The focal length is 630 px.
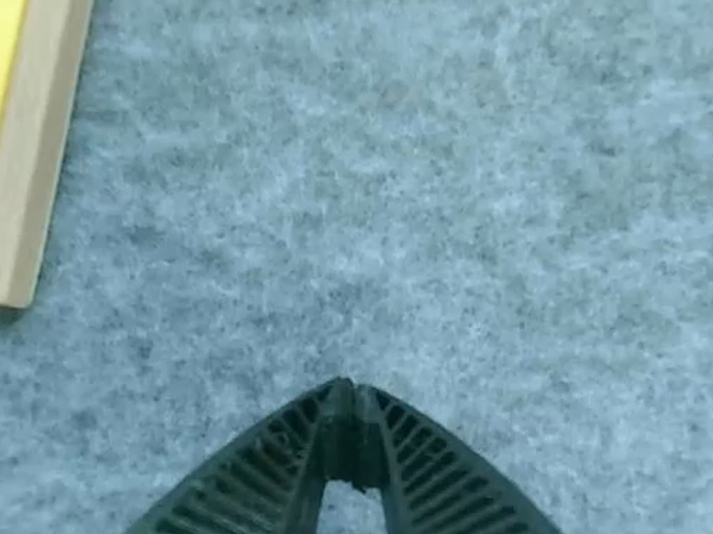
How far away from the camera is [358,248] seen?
5.52 inches

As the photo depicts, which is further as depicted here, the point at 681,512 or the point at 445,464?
the point at 681,512

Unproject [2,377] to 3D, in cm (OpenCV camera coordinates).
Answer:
(-7.8, 2.5, 14.6)

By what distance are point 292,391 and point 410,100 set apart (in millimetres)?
70

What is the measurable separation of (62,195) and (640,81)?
133mm

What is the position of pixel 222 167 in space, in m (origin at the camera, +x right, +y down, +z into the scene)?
(-0.030, -0.023, 0.147)

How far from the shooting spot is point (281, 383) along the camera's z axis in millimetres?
138

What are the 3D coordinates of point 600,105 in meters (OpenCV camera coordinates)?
(0.054, -0.036, 0.139)

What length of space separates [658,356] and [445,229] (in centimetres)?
5.2

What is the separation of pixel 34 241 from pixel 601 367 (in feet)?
0.42

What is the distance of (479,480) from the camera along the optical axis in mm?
96

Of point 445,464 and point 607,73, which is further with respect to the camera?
point 607,73

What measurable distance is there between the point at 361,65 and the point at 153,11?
2.04 inches

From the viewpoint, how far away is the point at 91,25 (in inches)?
6.16

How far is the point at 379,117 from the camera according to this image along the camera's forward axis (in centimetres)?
14.4

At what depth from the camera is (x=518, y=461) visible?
0.426 feet

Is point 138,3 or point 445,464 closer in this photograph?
point 445,464

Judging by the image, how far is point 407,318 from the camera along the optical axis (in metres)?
0.14

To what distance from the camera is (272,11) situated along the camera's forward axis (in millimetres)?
151

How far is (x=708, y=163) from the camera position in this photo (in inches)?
5.26

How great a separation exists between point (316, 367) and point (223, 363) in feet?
0.07

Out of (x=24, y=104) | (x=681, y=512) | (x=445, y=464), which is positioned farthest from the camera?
(x=24, y=104)

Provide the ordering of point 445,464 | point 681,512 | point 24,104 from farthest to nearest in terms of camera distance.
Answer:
point 24,104 → point 681,512 → point 445,464
